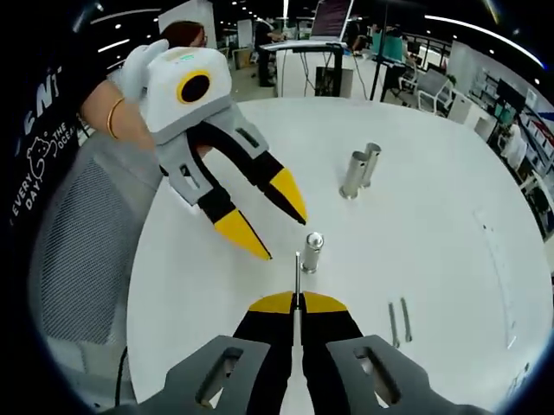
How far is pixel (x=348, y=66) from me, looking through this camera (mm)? 1374 millimetres
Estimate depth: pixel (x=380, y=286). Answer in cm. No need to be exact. 16 centimetres
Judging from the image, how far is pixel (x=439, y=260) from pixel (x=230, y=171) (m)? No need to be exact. 0.33 metres
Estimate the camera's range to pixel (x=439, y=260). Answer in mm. 172 millimetres
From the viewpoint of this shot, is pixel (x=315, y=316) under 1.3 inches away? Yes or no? No
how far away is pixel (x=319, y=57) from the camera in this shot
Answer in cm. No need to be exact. 132 centimetres
